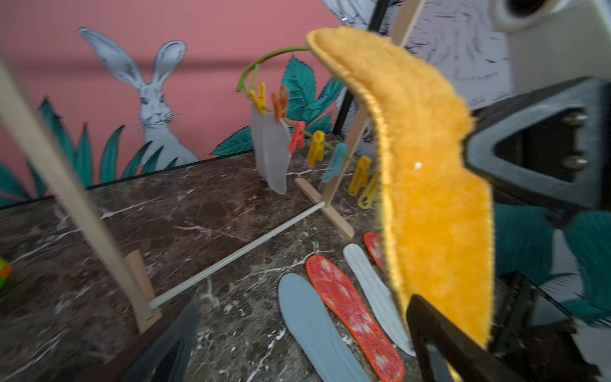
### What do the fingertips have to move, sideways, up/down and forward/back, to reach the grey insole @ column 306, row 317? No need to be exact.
Move the gripper 12 mm right, 293 mm down and 186 mm forward.

